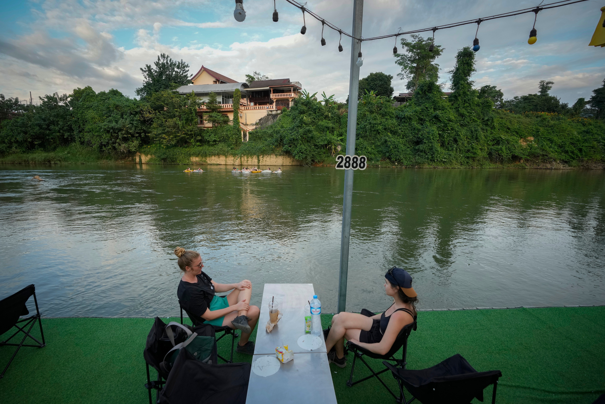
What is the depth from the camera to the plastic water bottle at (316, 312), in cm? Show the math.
Edges: (315, 294), (316, 336)
Actual size across the line of sight ≈ 37.0 cm
Size in pixels = √((316 − 315)² + (336 − 294)²) = 42 px
Focal length ≈ 290 px
Distance from the camera = focal length × actual size ÷ size in pixels = 290 × 37.0 ÷ 42 = 255.5 cm
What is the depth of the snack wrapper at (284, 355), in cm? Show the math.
Edges: (275, 354), (293, 354)
Actual size across the line of sight ≈ 13.3 cm
Size in pixels = 293 − 275 = 18 px
Distance from the camera = focal length × actual size ÷ size in pixels = 290 × 13.3 ÷ 18 = 214.3 cm
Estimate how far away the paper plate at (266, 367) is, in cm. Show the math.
Edges: (251, 365), (280, 365)
Actual size across the line of sight ≈ 20.2 cm
Size in pixels = 280 − 251 = 29 px
Distance from the camera = focal length × actual size ÷ size in pixels = 290 × 20.2 ÷ 29 = 202.0 cm
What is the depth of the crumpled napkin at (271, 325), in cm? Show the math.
Edges: (280, 312), (266, 331)
Actual size across the line of sight ≈ 20.0 cm
Size in pixels = √((280 − 266)² + (331 − 312)²) = 24 px
Distance from the camera = focal length × actual size ÷ size in pixels = 290 × 20.0 ÷ 24 = 241.7 cm
